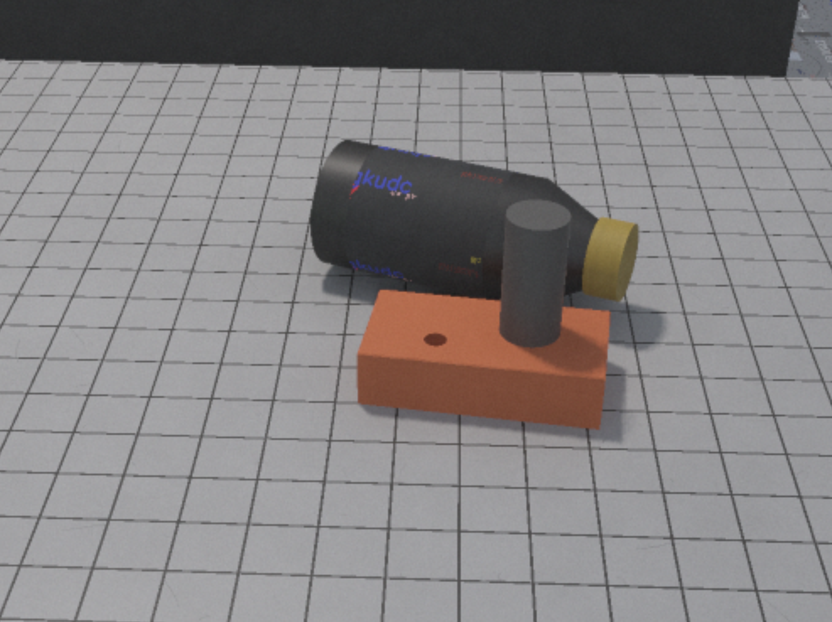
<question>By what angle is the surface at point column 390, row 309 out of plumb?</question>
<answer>90°</answer>
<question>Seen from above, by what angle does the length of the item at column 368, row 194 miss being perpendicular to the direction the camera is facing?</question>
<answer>23°</answer>
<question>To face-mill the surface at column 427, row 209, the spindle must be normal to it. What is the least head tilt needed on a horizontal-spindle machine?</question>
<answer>39°</answer>
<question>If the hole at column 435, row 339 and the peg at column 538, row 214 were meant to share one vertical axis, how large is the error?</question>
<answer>3 cm</answer>
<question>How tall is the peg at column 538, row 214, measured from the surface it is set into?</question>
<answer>5 cm</answer>
